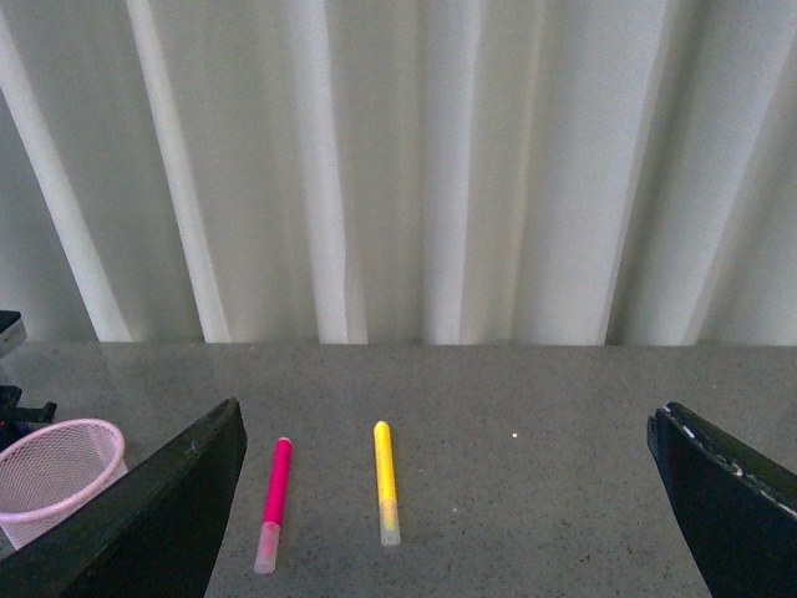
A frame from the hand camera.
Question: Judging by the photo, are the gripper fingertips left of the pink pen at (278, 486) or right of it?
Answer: right

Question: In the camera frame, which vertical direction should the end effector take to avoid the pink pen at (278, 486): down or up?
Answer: up

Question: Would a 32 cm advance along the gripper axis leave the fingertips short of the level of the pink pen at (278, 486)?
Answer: no

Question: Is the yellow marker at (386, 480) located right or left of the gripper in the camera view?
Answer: left

